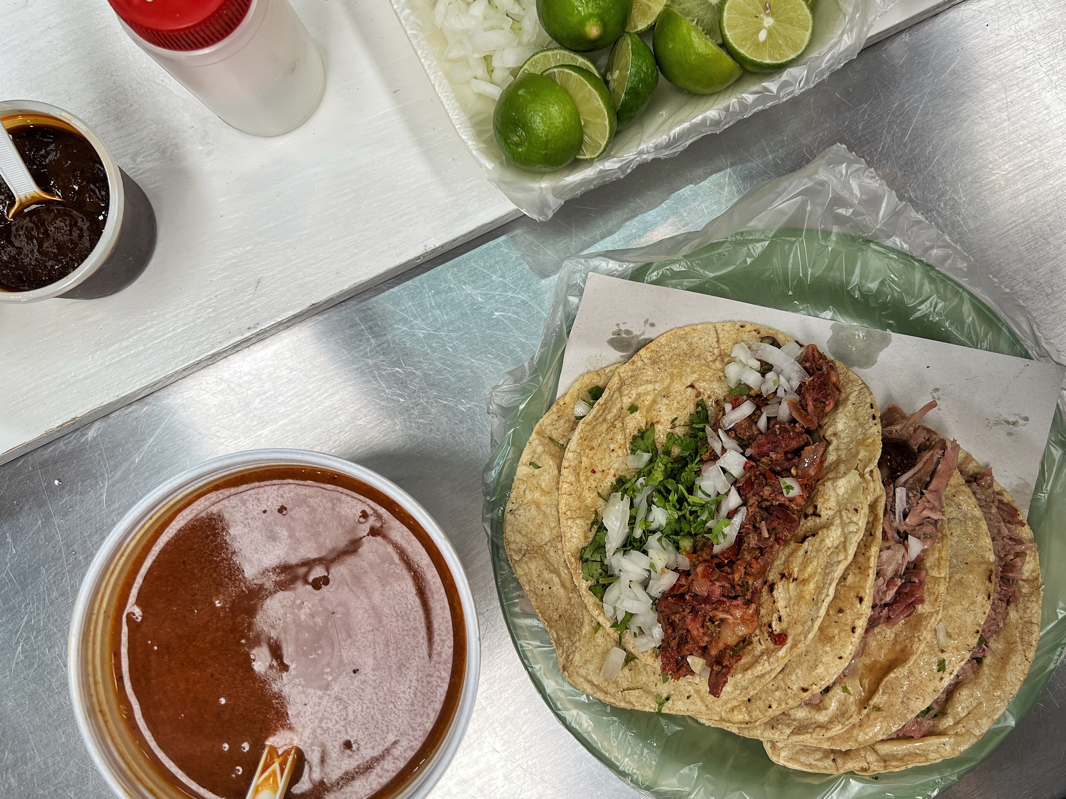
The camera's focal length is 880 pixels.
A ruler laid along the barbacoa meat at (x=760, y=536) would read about 0.134 m.
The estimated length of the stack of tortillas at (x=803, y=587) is 0.209 m.
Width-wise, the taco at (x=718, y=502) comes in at 0.119 m.
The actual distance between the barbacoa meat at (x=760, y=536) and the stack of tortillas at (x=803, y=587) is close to 0.024 m.
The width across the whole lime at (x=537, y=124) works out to 0.037 m.
